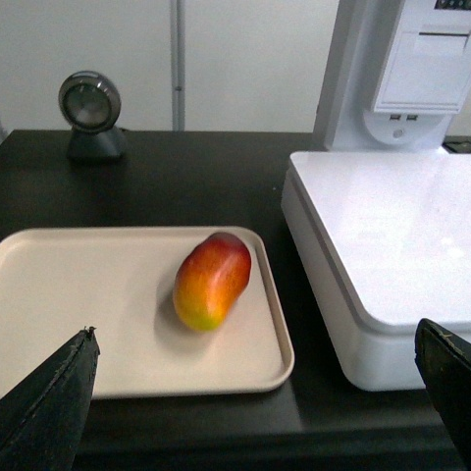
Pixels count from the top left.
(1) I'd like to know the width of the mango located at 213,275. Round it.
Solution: Approximately 6 centimeters
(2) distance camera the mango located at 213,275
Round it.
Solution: Approximately 36 centimeters
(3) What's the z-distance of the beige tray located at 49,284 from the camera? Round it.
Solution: Approximately 42 centimeters
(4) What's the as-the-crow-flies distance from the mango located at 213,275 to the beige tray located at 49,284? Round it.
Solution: Approximately 19 centimeters
